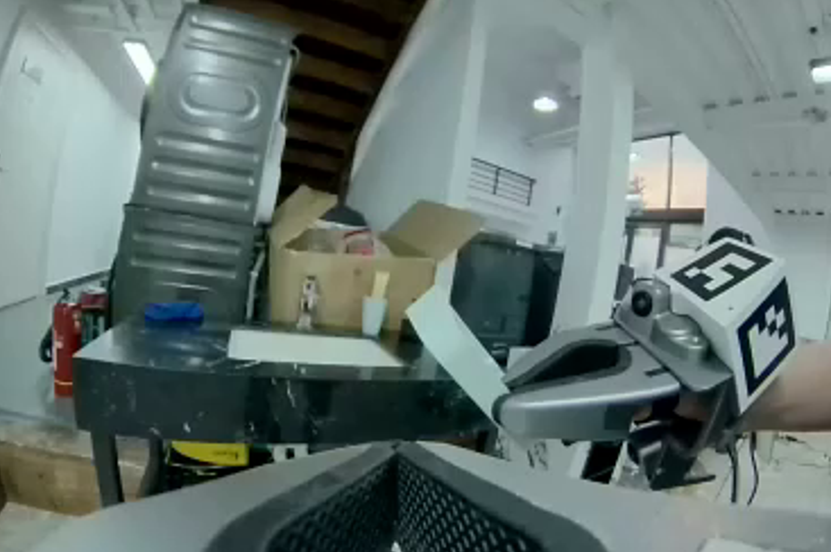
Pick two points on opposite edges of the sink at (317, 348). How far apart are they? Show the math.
Actual size ~ 42.8 cm
Endpoints: (229, 344), (392, 353)
Size in pixels = sqrt((392 - 229)**2 + (353 - 344)**2) = 163 px
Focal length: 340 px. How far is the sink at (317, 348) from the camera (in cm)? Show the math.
Distance from the camera = focal length * actual size / size in pixels = 340 * 42.8 / 163 = 89.3 cm
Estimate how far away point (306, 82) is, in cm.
218.1
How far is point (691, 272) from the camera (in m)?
0.185
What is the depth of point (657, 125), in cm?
472.5
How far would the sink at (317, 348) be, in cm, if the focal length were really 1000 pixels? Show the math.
Distance from the camera = focal length * actual size / size in pixels = 1000 * 42.8 / 163 = 262.6 cm
